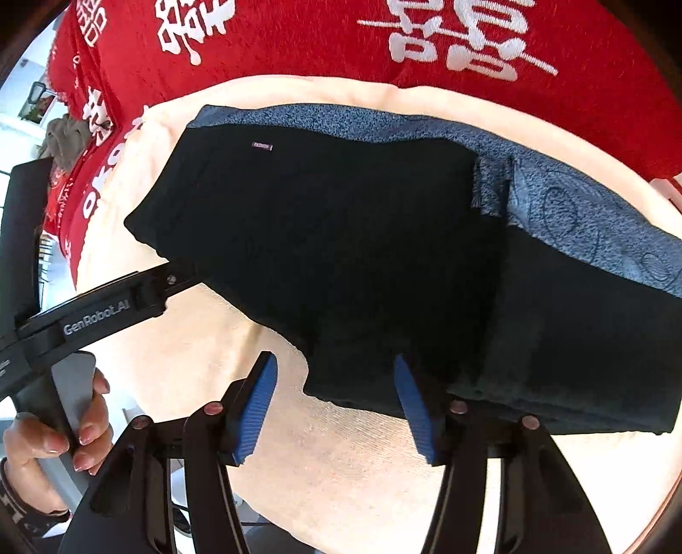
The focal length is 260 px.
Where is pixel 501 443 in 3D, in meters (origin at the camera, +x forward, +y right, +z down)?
(0.059, 0.052, 0.048)

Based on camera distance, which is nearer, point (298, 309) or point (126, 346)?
point (298, 309)

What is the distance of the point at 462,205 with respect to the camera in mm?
128

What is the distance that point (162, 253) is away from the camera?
0.649 feet

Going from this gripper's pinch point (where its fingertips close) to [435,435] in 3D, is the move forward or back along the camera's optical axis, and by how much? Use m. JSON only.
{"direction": "back", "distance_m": 0.065}

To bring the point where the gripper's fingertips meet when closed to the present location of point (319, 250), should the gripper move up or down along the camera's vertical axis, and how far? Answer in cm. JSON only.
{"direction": "up", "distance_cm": 6.0}

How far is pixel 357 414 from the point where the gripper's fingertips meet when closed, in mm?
49

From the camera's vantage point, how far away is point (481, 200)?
12.3 cm

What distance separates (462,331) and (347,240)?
0.264 feet

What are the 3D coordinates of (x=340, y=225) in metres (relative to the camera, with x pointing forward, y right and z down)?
(0.153, 0.003, -0.038)

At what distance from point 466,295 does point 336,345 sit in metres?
0.072

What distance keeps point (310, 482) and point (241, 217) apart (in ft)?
0.652

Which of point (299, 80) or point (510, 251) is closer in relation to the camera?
point (510, 251)

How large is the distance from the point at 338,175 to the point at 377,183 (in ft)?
0.095

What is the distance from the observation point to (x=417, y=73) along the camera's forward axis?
0.566 ft

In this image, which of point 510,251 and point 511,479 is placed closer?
point 511,479

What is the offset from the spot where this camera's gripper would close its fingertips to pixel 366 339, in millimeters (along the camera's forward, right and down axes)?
(5, 15, -10)

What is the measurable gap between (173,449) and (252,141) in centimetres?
22.6

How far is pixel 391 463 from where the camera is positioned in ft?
0.448

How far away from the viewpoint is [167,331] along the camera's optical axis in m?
0.208

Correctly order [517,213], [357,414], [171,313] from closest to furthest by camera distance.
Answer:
[517,213], [357,414], [171,313]

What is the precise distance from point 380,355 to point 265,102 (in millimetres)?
276

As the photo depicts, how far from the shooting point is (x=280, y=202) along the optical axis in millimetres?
172

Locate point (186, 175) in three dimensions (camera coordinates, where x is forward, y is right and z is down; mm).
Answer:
(206, -144, -110)

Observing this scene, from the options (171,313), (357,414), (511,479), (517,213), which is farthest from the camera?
(171,313)

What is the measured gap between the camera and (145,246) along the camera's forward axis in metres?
0.233

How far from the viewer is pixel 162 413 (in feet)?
0.650
